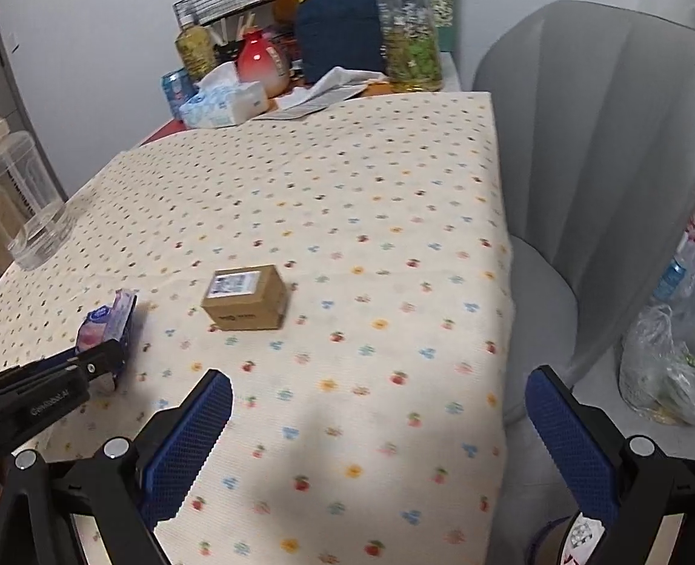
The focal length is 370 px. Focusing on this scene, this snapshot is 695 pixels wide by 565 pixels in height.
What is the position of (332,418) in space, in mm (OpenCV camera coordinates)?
(-8, 70, 182)

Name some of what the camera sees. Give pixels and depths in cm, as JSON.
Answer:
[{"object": "grey chair", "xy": [607, 151], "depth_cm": 42.3}, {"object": "plastic bag", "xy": [674, 369], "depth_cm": 60.8}, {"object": "box", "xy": [246, 296], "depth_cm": 22.0}]

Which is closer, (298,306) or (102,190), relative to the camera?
(298,306)

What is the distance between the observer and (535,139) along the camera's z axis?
557 mm

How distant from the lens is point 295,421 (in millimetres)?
185

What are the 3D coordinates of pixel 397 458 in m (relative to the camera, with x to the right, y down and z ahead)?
(0.022, 0.083, 0.161)

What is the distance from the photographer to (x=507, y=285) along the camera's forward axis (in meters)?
0.247

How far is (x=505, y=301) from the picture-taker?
231 mm

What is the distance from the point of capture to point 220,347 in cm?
23.1

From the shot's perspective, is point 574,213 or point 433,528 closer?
point 433,528

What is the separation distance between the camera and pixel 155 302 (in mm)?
277

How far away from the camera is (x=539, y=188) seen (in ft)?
1.936

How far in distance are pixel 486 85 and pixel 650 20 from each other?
0.332 m

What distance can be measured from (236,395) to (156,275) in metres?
0.163

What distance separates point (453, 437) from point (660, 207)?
0.361 meters

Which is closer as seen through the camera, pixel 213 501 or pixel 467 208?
pixel 213 501

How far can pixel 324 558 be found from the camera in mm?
131

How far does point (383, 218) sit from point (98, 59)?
54.94 inches
